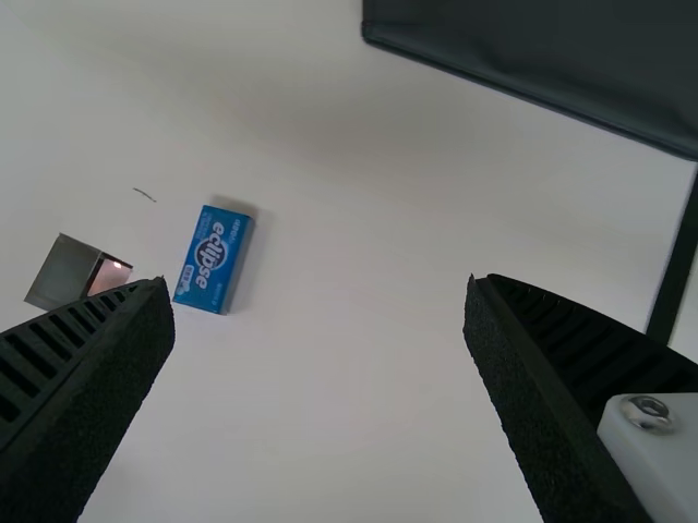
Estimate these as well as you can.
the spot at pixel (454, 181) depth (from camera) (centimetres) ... 33.8
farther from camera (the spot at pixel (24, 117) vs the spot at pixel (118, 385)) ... spot at pixel (24, 117)
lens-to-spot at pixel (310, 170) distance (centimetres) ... 34.4
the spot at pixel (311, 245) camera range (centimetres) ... 33.5
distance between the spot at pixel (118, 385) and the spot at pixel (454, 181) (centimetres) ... 29.6
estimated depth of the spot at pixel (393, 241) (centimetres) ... 33.3
